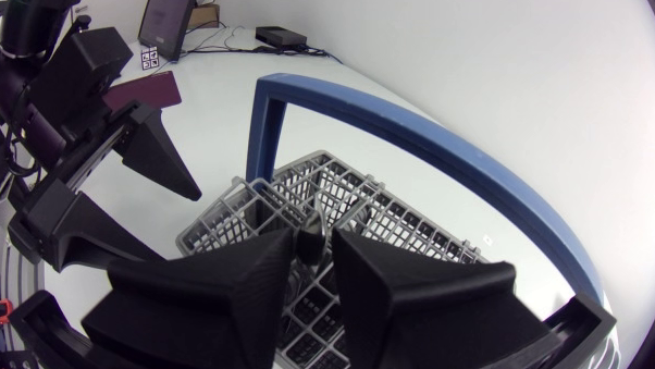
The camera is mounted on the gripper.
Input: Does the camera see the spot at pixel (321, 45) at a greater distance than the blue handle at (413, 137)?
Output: Yes
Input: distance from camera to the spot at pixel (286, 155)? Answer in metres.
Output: 0.40
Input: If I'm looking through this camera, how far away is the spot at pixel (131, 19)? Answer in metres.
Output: 1.19
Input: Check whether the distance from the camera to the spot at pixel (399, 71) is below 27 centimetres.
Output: No
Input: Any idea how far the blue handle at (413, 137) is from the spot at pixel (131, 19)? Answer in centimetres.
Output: 237
